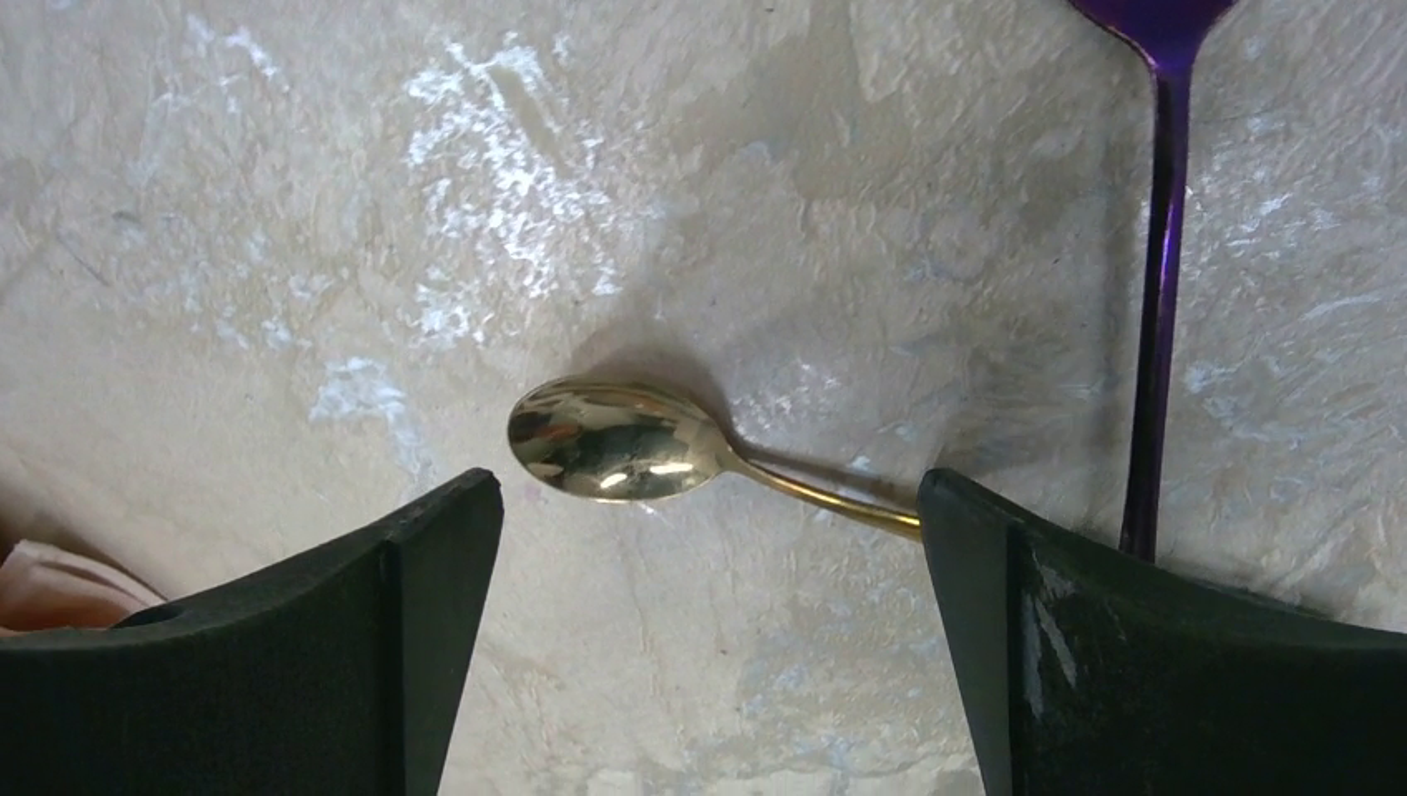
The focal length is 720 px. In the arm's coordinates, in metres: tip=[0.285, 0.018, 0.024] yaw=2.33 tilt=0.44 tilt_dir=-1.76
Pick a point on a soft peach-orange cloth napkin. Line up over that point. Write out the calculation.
Soft peach-orange cloth napkin: at (60, 589)
Where the gripper would land: (715, 469)
Error right in the image ≈ -0.235 m
Error up in the image ≈ -0.092 m
Image right, in the arm's axes = (cos(yaw), sin(yaw)) = (cos(2.33), sin(2.33)) = (-0.688, 0.725)
Image up, in the arm's axes = (-sin(yaw), cos(yaw)) = (-0.725, -0.688)
Move = error right × image right + error up × image up = -0.235 × (-0.688, 0.725) + (-0.092) × (-0.725, -0.688) = (0.228, -0.107) m
Target = tip + move = (0.285, 0.018) + (0.228, -0.107) = (0.513, -0.089) m
Length of the move = √(0.228² + (-0.107)²) = 0.252 m
Lined up before the move (within 0.02 m)? 0.252 ≥ 0.02, so no
